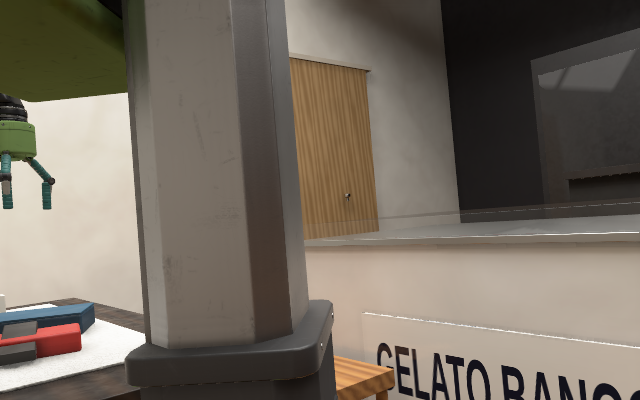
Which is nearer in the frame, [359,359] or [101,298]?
[359,359]

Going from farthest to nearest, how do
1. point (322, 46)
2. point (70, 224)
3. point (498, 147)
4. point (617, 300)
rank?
1. point (498, 147)
2. point (322, 46)
3. point (70, 224)
4. point (617, 300)

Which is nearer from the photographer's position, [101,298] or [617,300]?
[617,300]

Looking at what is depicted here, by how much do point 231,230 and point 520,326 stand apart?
3.822 feet

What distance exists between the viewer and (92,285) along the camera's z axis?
3.019 m

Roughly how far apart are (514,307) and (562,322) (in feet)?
0.393

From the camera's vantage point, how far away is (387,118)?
4772mm

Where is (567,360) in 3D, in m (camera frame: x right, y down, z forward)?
(0.567, 0.368, 1.187)

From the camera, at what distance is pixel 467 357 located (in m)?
1.393

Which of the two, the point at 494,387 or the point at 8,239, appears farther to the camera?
the point at 8,239

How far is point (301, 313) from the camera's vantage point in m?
0.347

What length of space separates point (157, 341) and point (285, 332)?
7.6 cm

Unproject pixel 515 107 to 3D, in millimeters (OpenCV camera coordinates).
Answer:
(1831, -866, 4851)

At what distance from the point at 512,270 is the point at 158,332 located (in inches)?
45.02

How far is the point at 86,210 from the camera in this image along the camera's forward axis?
303.0cm

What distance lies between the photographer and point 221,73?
293 millimetres

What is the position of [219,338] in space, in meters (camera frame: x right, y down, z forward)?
(-0.056, 0.077, 0.290)

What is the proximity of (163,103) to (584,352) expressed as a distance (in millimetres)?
1166

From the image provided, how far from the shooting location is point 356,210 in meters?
4.317

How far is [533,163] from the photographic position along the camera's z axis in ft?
15.553

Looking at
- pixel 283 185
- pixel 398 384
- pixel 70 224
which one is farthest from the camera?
pixel 70 224

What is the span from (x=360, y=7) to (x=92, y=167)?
279.4 centimetres

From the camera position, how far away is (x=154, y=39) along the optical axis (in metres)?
0.297
